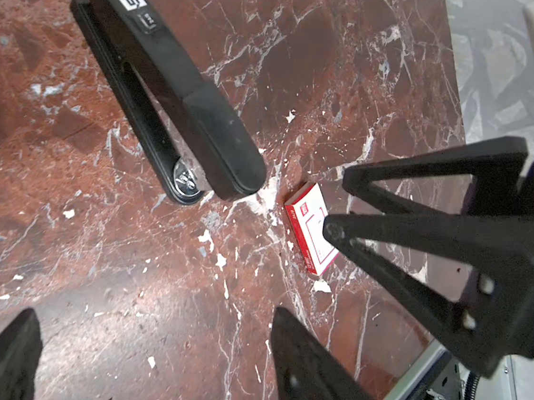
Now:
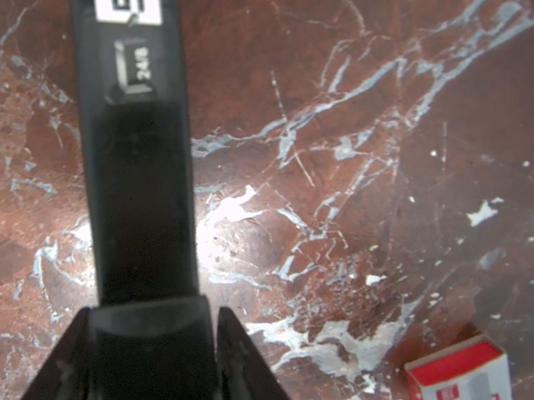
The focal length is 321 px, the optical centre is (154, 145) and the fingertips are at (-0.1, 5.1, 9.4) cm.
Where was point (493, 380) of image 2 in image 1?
[317, 200]
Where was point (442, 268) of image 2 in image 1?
[284, 144]
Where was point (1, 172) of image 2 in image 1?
[92, 80]
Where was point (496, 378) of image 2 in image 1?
[318, 198]
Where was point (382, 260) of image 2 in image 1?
[262, 140]
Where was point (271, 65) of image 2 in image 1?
[206, 41]
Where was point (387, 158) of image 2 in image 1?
[253, 87]
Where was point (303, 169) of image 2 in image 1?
[225, 90]
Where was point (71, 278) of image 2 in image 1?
[126, 149]
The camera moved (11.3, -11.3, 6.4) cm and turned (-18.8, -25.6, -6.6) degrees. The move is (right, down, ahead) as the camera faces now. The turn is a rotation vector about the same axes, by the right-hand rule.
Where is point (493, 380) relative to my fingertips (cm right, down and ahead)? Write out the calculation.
In image 1: (317, 200)
Lens distortion: small
Without the rotation = (317, 200) rotated by (18.8, 25.6, 6.6) degrees = (561, 130)
Disparity in y = 130 - 380 = -250 px
Pixels from centre = 130 - 145 = -15 px
Depth = (focal length * move down - pixels from centre * move ahead) / disparity = (321 * (-11.3) - (-15) * 6.4) / (-250) = (-3627.3 - (-96)) / (-250) = -3531.3 / (-250) = 14.1 cm
Right of the camera ~ 15.0 cm
Down from the camera ~ 9.7 cm
Offset = (right, down, depth) - fingertips = (15.0, 9.7, 14.1) - (-0.1, 5.1, 9.4) = (15.1, 4.6, 4.7) cm
Between the fingers? no
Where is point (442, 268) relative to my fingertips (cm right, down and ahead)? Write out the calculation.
In image 1: (284, 144)
Lens distortion: small
Without the rotation = (284, 144) rotated by (18.8, 25.6, 6.6) degrees = (531, 44)
Disparity in y = 44 - 268 = -224 px
Pixels from centre = 44 - 145 = -101 px
Depth = (focal length * move down - pixels from centre * move ahead) / disparity = (321 * (-11.3) - (-101) * 6.4) / (-224) = (-3627.3 - (-646.4)) / (-224) = -2980.9 / (-224) = 13.3 cm
Right of the camera ~ 12.0 cm
Down from the camera ~ 4.8 cm
Offset = (right, down, depth) - fingertips = (12.0, 4.8, 13.3) - (-0.1, 5.1, 9.4) = (12.1, -0.3, 3.9) cm
Between the fingers? no
